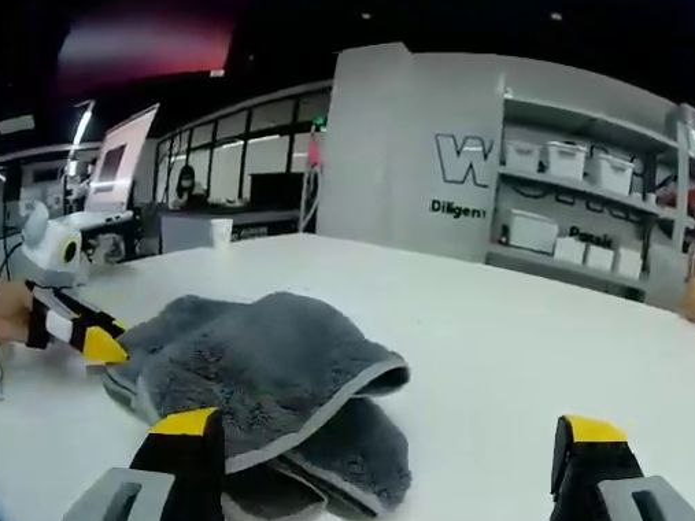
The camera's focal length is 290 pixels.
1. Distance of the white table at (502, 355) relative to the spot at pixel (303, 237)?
~93.9 centimeters.
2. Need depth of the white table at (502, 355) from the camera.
~31.5 centimeters.
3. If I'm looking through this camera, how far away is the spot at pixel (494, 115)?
~216.1 centimeters.
